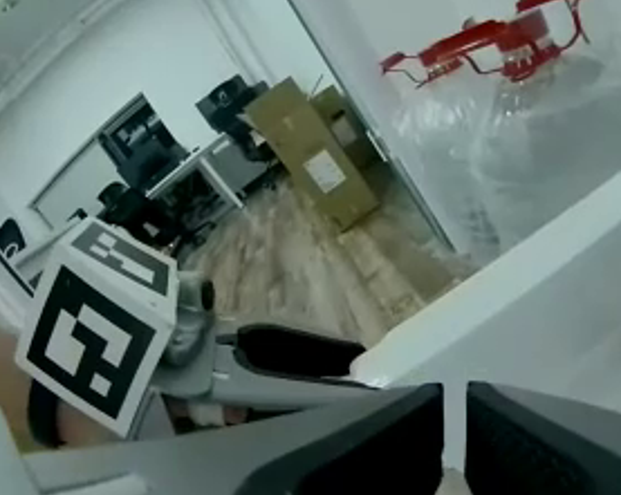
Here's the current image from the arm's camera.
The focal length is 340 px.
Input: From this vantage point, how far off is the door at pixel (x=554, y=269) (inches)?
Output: approx. 6.5 in
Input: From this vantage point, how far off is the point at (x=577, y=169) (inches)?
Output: approx. 9.5 in
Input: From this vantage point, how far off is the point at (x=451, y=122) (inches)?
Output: approx. 20.1 in
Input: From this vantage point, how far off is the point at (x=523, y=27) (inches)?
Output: approx. 9.9 in
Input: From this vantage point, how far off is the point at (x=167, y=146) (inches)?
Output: approx. 157.7 in
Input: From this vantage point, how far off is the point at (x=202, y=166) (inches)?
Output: approx. 158.3 in
